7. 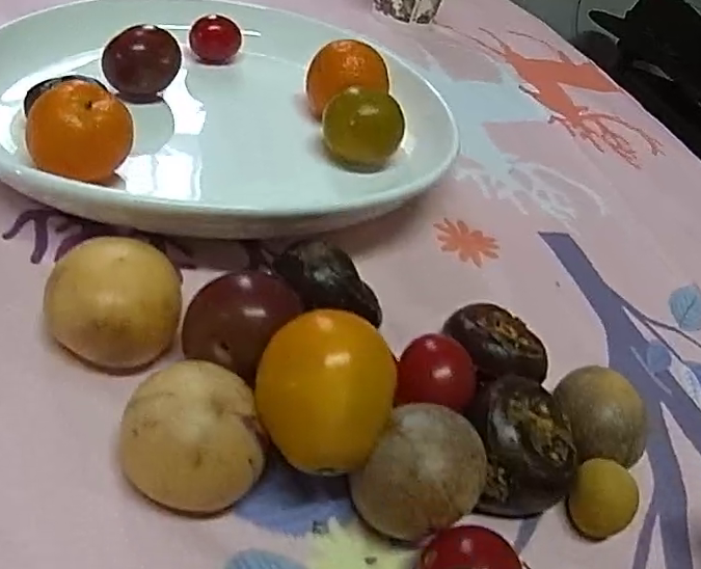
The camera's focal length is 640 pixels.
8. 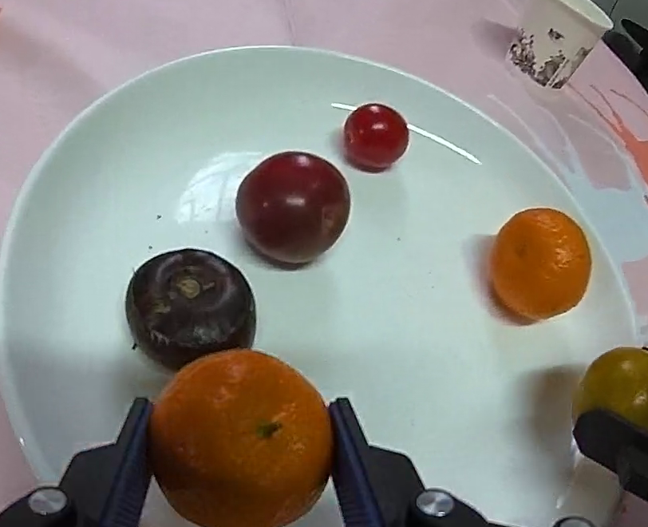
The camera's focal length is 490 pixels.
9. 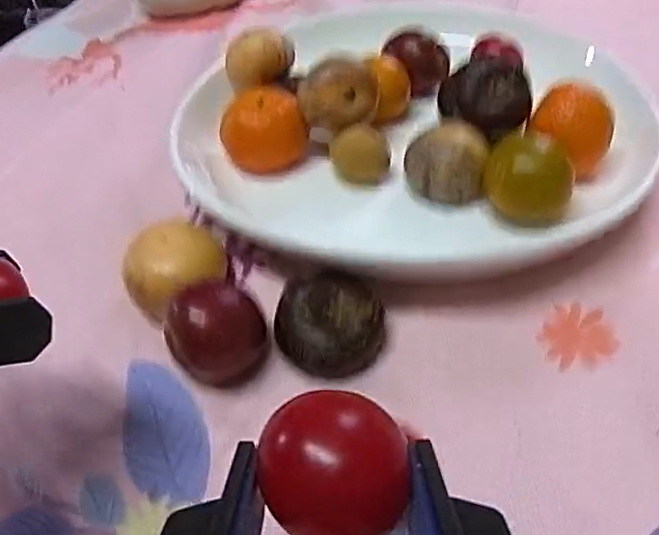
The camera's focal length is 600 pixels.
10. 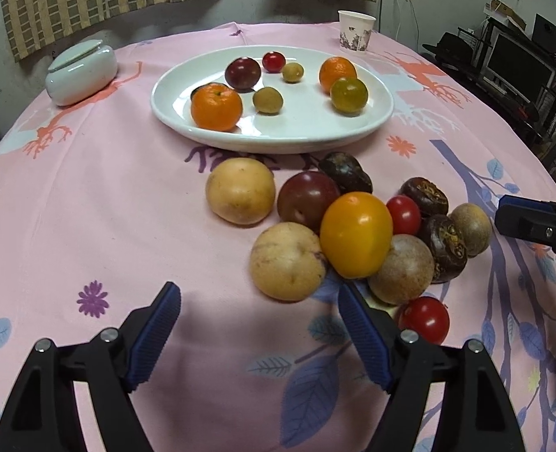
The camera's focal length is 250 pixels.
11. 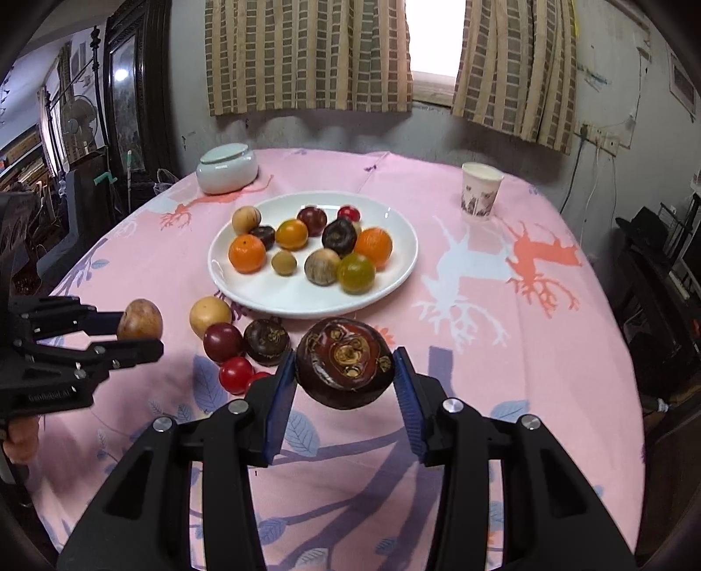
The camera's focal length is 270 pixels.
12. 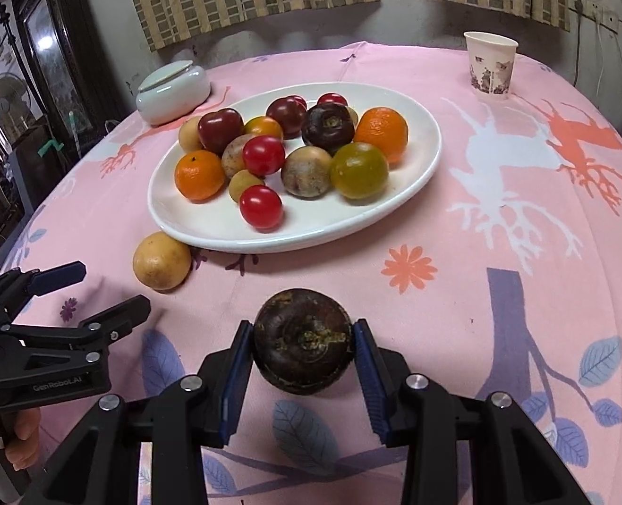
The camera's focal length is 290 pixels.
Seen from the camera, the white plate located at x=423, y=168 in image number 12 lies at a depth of 18.1 cm.
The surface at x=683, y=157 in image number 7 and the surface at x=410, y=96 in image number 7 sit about 26.7 cm from each other.
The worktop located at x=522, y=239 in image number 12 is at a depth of 16.0 cm.
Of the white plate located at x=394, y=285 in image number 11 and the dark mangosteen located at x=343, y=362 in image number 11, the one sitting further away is the white plate.
